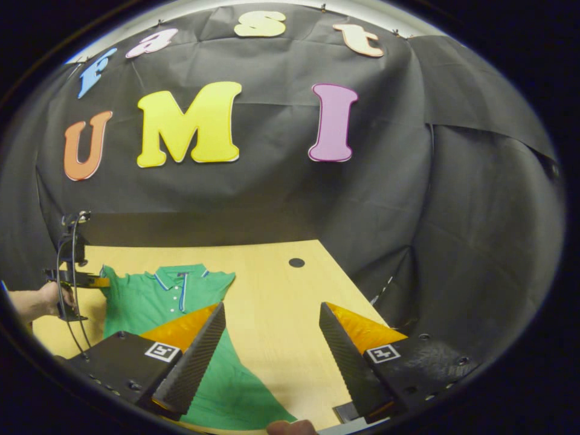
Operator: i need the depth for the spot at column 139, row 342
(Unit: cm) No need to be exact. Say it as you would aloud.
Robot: five centimetres
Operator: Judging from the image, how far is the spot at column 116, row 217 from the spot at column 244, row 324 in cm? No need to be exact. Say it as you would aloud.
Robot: sixty-two centimetres
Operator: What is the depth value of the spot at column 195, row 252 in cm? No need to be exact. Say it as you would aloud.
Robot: sixty-three centimetres
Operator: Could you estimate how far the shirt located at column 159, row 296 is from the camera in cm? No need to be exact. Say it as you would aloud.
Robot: thirty-eight centimetres
